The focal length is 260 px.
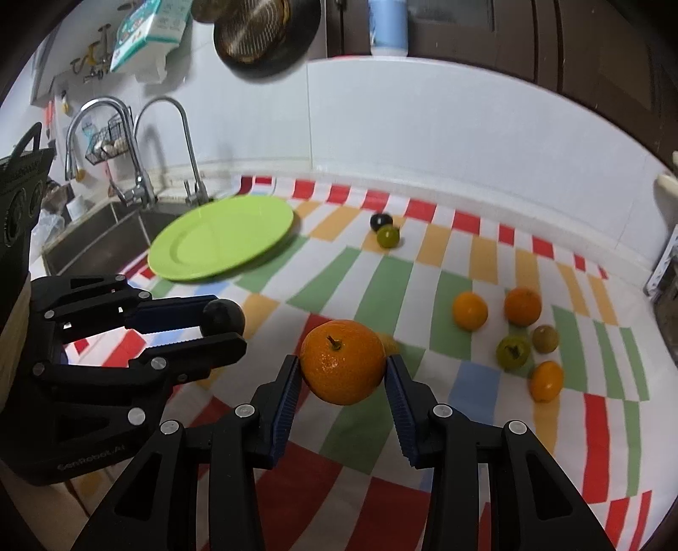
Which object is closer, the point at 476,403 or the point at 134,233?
the point at 476,403

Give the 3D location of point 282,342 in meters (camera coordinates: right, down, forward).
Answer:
(-0.052, 0.043, 0.214)

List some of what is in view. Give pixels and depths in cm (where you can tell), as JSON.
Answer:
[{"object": "large orange", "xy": [344, 360], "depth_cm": 10.1}, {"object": "sink", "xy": [106, 237]}, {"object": "green fruit", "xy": [513, 352], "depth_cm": 17.4}, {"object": "dark fruit", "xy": [380, 221], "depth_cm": 32.9}, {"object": "black fruit", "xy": [223, 316], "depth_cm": 12.2}]

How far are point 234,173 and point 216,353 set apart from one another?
0.506 meters

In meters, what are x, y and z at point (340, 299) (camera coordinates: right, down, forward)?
(-0.003, 0.007, 0.252)

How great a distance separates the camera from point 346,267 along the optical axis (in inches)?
11.39

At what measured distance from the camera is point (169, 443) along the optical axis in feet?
0.178

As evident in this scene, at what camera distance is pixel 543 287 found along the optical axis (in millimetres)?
260

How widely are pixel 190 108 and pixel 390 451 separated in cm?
71.6

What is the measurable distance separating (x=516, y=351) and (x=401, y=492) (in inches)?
5.43

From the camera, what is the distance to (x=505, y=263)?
11.60 inches

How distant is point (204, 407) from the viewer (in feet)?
0.544

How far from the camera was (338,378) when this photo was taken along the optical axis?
100mm

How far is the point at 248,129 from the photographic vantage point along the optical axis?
425 millimetres

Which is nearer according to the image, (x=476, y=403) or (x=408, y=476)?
(x=408, y=476)

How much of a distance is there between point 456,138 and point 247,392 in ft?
1.344

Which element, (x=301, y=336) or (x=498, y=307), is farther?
(x=498, y=307)

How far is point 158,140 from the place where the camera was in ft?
1.703
